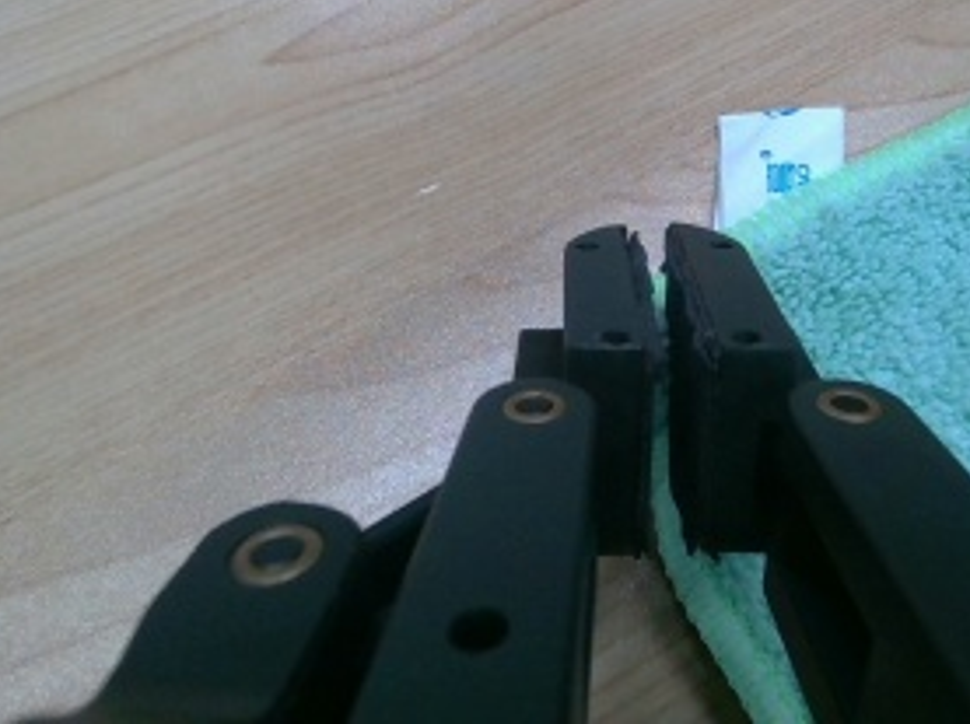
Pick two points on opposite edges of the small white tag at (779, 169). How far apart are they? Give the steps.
Physical size ~ 1.9 cm
Edge pixels: (719, 169), (835, 169)
Apparent size = 835 - 719 = 116 px
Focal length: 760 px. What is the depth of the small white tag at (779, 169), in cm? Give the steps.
Depth = focal length * physical size / apparent size = 760 * 1.9 / 116 = 12.4 cm
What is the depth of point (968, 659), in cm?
4.8
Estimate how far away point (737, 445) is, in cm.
8.0
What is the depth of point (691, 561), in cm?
8.6
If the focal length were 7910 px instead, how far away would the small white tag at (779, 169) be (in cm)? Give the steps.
Depth = focal length * physical size / apparent size = 7910 * 1.9 / 116 = 129.6 cm
